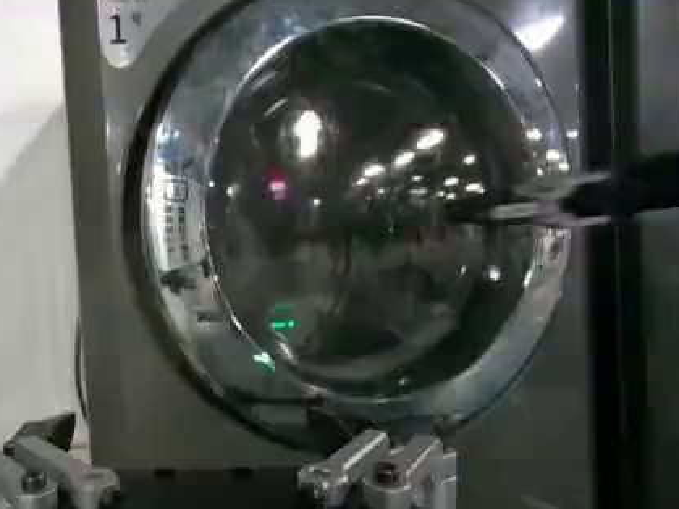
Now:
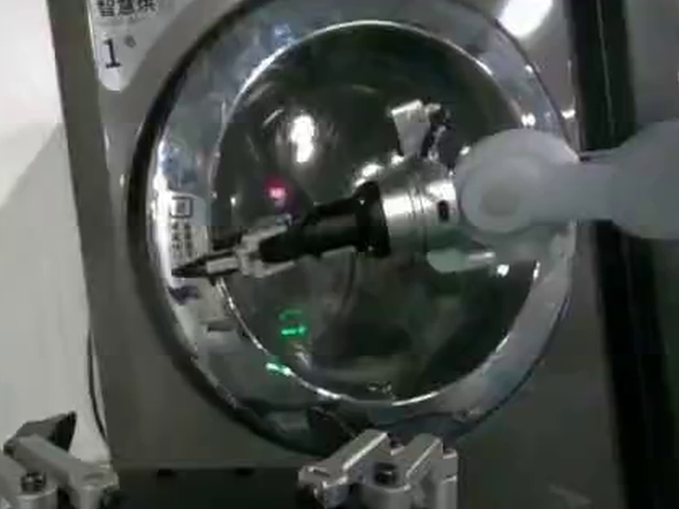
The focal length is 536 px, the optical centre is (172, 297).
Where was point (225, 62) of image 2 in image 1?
[231, 47]
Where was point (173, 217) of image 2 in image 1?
[169, 200]
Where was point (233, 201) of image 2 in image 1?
[230, 191]
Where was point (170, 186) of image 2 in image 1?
[167, 169]
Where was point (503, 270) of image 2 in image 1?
[495, 276]
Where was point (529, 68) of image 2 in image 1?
[538, 81]
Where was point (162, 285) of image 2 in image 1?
[154, 273]
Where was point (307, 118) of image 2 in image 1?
[312, 112]
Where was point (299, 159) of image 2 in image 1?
[301, 152]
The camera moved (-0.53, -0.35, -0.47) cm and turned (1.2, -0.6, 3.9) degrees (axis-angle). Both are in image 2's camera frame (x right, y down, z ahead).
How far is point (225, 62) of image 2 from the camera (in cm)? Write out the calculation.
Match in image 1: (231, 47)
Lens distortion: small
Corrected for the turn = (231, 47) rotated by (-1.2, 0.6, -3.9) degrees = (219, 57)
Parallax in x = 219 − 225 = -6 px, too small to triangulate
Depth by eye ≈ 58.3 cm
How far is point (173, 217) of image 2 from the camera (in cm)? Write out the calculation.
Match in image 1: (169, 200)
Lens distortion: small
Corrected for the turn = (169, 200) rotated by (-1.2, 0.6, -3.9) degrees = (168, 212)
Parallax in x = 168 − 173 = -5 px, too small to triangulate
Depth by eye ≈ 57.8 cm
